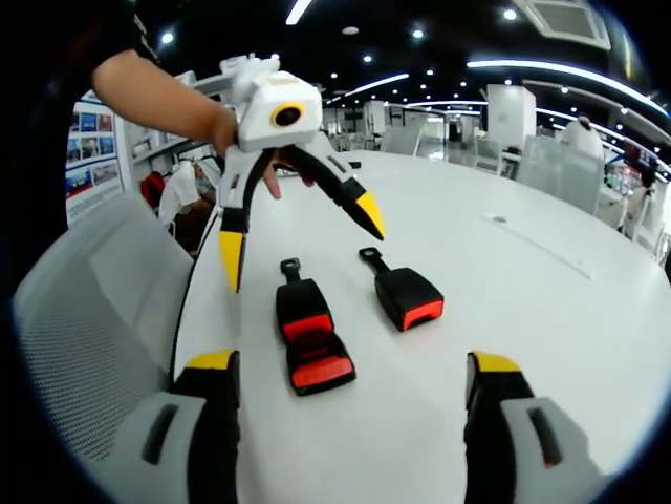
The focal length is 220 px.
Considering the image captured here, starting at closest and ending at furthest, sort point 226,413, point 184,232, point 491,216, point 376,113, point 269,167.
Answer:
point 226,413 < point 269,167 < point 491,216 < point 184,232 < point 376,113

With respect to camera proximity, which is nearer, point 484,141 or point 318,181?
point 318,181

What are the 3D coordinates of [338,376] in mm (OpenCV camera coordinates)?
(-4, 87, 146)

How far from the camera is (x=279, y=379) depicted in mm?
162

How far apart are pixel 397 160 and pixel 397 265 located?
40.27 inches

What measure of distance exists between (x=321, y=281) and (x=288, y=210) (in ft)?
0.995

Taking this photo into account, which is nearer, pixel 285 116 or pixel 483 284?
pixel 285 116

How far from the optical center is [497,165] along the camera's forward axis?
2264 mm

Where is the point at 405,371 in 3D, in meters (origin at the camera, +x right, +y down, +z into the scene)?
(0.051, 0.093, 0.161)

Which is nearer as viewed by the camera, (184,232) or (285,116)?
(285,116)

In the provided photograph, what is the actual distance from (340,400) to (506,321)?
0.609 feet

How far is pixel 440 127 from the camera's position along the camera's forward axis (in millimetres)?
4771

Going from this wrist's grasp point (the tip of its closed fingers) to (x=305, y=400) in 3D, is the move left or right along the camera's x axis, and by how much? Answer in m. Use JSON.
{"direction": "left", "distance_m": 0.033}

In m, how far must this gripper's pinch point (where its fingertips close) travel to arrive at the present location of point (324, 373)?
0.035

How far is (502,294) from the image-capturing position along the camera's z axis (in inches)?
8.55

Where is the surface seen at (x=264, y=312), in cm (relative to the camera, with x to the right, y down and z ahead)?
(-8.8, 6.1, 23.3)

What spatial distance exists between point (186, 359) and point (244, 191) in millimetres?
183

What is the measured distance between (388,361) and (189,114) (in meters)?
0.335

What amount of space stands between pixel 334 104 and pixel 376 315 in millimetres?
7112

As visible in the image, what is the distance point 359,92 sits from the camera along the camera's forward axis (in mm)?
5206

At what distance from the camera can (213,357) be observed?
0.393ft

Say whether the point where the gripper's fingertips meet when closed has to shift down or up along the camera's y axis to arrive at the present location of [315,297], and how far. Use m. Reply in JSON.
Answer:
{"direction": "up", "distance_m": 0.024}

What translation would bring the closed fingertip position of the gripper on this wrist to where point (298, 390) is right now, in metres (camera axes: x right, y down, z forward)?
(-0.038, 0.036, 0.016)

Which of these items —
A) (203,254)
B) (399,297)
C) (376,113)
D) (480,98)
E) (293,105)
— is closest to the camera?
(293,105)

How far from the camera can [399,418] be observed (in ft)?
0.416

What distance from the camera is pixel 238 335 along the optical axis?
0.204m

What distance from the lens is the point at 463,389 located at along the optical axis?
0.446ft
